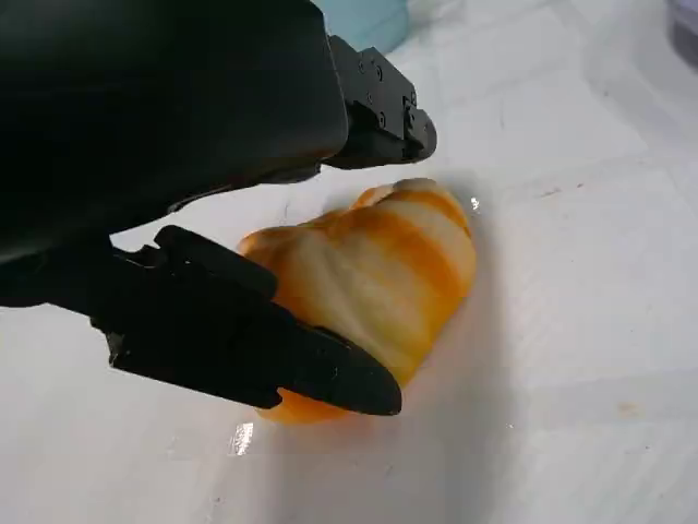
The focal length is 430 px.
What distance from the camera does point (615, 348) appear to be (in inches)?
4.92

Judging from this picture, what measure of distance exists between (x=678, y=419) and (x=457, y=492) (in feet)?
0.20

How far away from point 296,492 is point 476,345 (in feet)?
0.25

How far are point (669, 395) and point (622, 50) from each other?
0.19 m

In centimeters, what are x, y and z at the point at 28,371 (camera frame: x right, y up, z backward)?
(-21.1, -7.0, -27.5)

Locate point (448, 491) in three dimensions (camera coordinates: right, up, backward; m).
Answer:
(0.026, -0.064, -0.120)

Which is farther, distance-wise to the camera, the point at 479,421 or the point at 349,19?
the point at 349,19

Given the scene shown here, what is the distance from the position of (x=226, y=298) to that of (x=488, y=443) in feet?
0.28

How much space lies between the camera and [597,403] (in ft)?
0.39

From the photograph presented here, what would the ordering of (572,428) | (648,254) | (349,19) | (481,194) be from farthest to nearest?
1. (349,19)
2. (481,194)
3. (648,254)
4. (572,428)

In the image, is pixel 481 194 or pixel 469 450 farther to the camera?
pixel 481 194

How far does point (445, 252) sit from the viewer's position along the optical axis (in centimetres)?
14.5

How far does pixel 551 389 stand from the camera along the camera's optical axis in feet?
0.41

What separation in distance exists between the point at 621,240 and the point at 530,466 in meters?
0.08

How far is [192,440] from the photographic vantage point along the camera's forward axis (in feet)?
0.57

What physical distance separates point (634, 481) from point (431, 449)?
0.05m

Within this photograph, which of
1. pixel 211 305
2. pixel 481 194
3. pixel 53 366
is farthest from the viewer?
pixel 53 366

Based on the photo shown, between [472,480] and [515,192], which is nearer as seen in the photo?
[472,480]

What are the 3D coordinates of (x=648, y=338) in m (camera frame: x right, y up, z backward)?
(0.085, -0.022, -0.123)

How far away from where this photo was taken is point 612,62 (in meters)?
0.22

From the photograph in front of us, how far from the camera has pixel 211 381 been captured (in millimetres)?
89

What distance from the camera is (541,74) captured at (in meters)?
0.24

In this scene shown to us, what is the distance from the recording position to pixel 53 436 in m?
0.22
